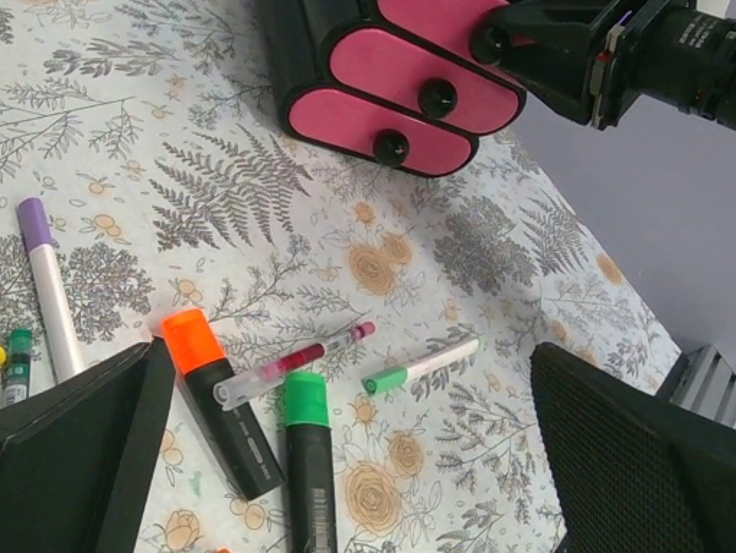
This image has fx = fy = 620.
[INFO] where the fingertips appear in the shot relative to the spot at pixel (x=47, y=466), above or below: above
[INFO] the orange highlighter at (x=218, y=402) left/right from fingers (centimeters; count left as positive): 6.9
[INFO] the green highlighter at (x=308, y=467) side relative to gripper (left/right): left
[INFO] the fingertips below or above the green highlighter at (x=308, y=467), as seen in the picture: above
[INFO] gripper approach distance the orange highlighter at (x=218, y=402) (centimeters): 7.2
